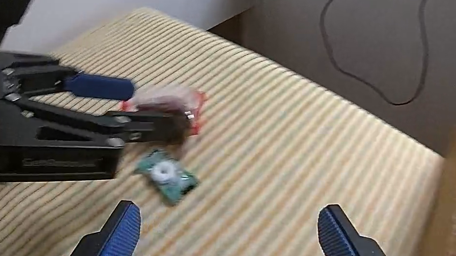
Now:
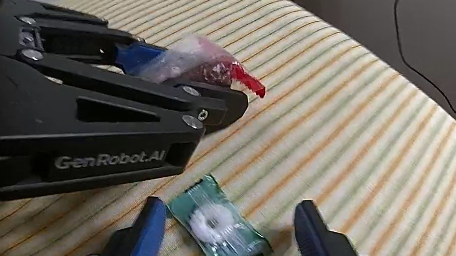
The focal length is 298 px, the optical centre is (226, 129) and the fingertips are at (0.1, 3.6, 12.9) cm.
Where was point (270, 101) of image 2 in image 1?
[205, 119]
